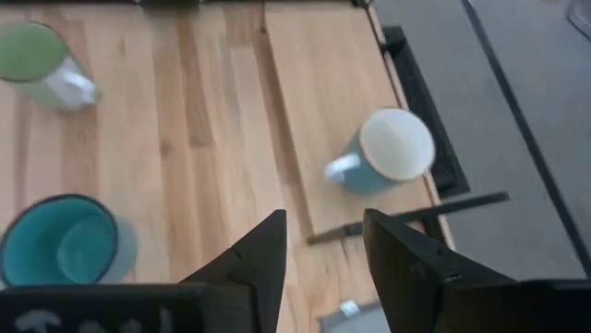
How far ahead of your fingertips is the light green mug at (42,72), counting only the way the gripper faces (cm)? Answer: 28.6 cm
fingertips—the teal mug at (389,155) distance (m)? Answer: 0.268 m
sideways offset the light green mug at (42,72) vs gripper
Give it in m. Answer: left by 0.326 m
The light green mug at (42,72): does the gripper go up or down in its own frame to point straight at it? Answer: up
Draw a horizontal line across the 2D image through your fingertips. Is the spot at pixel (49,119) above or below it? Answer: above
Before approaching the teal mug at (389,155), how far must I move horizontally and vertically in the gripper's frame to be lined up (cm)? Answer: right by 9.9 cm; down by 5.6 cm
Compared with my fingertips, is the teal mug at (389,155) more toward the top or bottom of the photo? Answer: top
